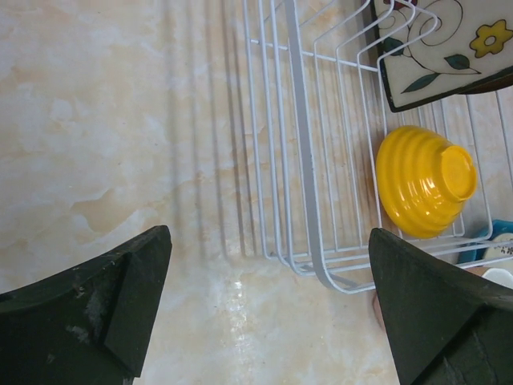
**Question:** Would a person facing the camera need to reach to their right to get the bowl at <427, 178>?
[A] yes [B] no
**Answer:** B

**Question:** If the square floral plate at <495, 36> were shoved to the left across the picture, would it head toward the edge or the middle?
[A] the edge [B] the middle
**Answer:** B

